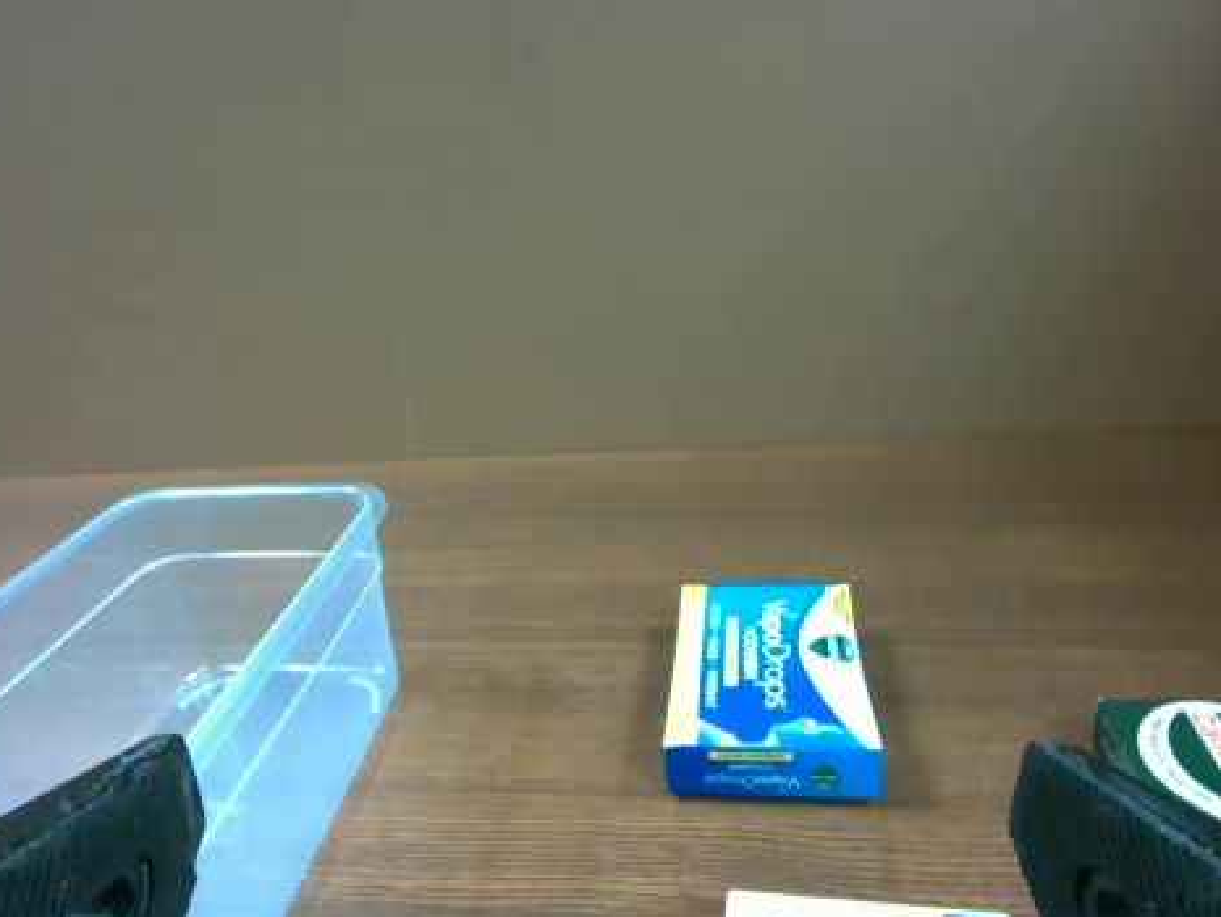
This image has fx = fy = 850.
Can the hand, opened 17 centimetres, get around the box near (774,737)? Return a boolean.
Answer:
True
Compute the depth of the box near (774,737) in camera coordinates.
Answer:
The z-distance from the camera to the box near (774,737) is 0.318 metres.
